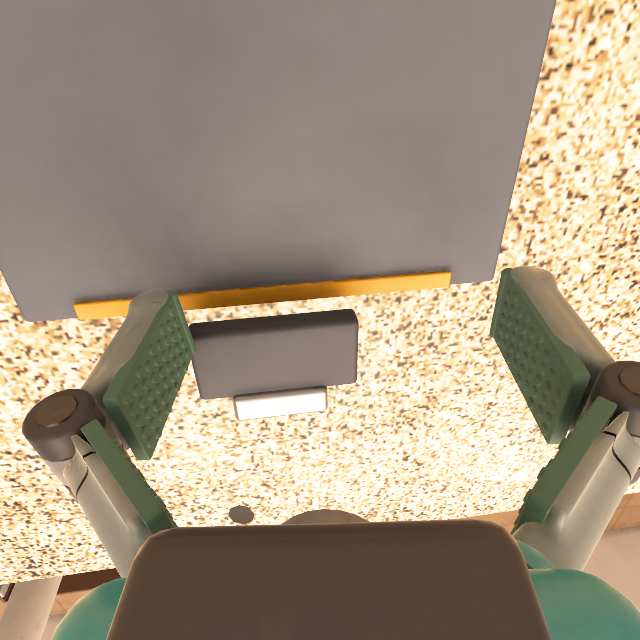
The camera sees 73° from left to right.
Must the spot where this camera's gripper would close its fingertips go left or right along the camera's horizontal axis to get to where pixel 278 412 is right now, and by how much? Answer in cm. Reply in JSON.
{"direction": "left", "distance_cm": 2.1}

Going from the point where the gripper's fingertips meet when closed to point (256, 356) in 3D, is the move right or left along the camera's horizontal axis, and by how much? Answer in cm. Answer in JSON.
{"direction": "left", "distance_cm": 2.8}

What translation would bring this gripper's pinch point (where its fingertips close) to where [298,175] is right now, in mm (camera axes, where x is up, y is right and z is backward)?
(44, -13, -5)

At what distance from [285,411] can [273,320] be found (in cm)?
3.8

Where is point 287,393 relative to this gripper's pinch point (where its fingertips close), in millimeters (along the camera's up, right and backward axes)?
(-31, -18, -26)

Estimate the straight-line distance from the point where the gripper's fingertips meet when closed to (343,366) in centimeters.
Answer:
3.3

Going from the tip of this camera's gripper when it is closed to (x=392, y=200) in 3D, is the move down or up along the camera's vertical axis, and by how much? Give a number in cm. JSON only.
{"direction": "up", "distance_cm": 3.8}

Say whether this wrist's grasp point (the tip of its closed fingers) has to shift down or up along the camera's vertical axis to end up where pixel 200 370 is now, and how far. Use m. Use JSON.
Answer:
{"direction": "down", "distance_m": 0.021}

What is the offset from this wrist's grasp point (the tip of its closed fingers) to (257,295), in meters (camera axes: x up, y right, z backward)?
(0.006, -0.029, -0.025)

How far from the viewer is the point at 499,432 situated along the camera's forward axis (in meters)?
0.314

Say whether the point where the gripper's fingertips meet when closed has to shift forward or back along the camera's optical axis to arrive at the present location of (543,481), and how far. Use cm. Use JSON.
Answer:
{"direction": "back", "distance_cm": 6.3}

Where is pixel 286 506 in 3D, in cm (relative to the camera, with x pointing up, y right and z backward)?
(-14.1, -2.5, -32.9)

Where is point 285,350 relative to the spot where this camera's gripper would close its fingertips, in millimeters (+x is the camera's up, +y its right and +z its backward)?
(-14, -18, -17)

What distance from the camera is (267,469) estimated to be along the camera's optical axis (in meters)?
0.302

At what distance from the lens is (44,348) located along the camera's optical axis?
225mm

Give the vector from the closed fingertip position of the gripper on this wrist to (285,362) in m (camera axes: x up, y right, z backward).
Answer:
(-0.019, -0.018, -0.020)

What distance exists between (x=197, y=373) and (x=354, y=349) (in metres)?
0.057

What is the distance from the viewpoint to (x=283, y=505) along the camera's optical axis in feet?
1.074

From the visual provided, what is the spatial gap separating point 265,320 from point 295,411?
3.9 centimetres

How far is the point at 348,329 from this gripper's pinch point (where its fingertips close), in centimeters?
1.8
